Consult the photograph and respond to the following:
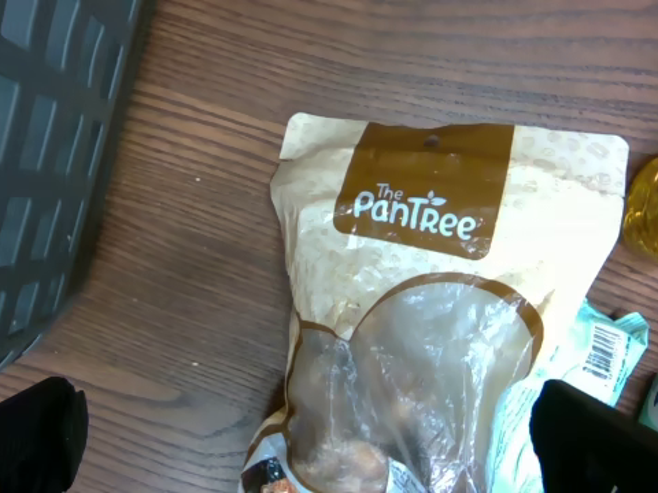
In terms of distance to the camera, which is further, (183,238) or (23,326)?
(183,238)

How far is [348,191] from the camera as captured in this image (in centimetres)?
21.1

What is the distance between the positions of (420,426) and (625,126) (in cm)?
18.9

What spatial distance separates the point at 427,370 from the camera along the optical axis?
19.0 centimetres

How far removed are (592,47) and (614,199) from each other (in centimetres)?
10.4

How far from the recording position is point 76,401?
89mm

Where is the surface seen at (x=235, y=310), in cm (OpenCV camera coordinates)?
(-5.3, 3.6, 24.9)

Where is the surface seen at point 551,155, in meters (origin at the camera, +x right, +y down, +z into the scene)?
(0.094, -0.039, 0.196)

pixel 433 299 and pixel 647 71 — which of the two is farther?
pixel 647 71

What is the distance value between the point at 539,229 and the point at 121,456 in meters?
0.256

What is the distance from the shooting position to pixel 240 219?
24.6 centimetres

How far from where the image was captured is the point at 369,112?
0.243 metres

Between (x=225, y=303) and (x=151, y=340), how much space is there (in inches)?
1.94

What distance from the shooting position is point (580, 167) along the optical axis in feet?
0.630

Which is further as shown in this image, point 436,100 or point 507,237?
point 436,100

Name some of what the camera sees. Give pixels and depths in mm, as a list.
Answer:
- snack bag (443, 274): 199 mm

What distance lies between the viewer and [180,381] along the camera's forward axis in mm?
251

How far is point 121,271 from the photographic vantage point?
24.7cm
